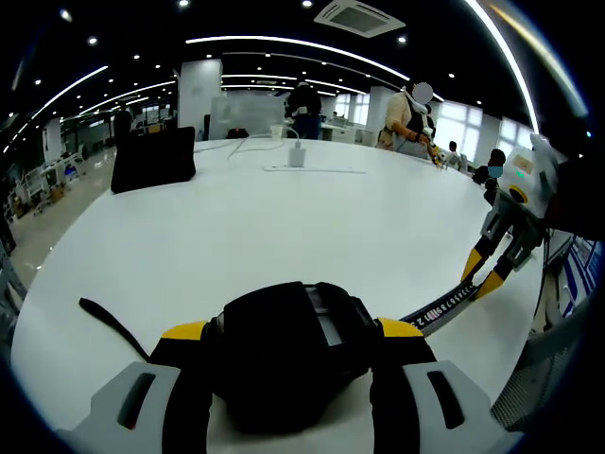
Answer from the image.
Determine whether point column 328, row 102 is located at a distance greater than 420 cm from the camera.
1) No
2) Yes
=> 2) Yes
Please report the distance between the lens and point column 467, row 271.
1) 32.8 cm
2) 18.6 cm
=> 2) 18.6 cm
Which is closest to the camera between point column 270, row 107 and point column 312, row 170?
1) point column 312, row 170
2) point column 270, row 107
=> 1) point column 312, row 170
i need the depth for point column 227, row 106
1) 96.5 cm
2) 67.5 cm
=> 1) 96.5 cm
Find the distance between point column 312, row 170 and point column 227, row 106.
1) 405.2 cm
2) 39.0 cm
3) 185.6 cm
4) 85.0 cm
=> 4) 85.0 cm
